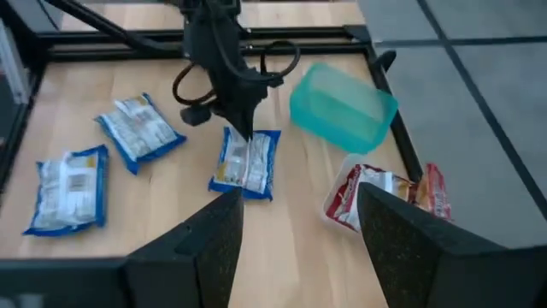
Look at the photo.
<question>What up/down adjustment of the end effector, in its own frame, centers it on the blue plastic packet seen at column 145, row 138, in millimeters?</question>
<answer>89 down</answer>
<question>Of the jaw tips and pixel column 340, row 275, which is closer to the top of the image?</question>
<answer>the jaw tips</answer>
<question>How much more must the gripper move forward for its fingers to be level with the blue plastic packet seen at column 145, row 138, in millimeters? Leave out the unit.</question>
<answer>370</answer>
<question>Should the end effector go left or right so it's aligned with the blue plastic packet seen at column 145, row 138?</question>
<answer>left</answer>
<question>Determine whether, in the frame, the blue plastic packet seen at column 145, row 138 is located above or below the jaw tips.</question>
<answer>above</answer>
